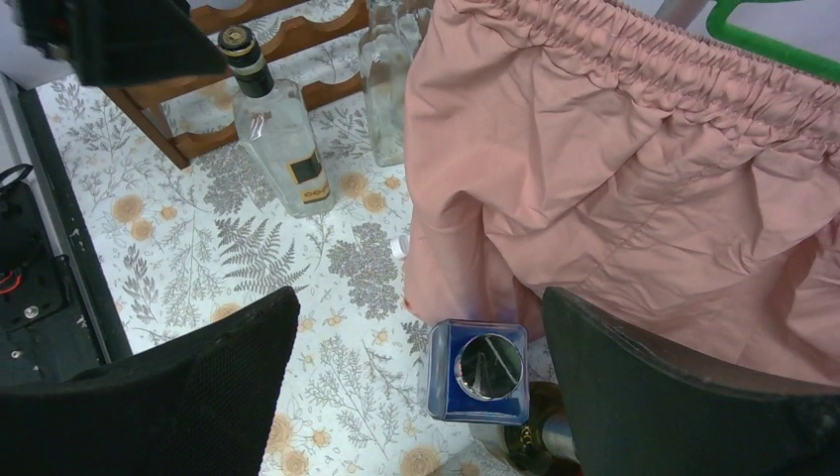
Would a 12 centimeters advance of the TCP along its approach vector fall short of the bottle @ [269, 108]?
yes

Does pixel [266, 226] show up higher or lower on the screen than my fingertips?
higher

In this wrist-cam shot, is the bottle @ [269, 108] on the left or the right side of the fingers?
left

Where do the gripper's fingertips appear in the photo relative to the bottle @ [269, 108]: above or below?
below

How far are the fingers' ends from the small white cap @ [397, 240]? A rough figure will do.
about 39 centimeters

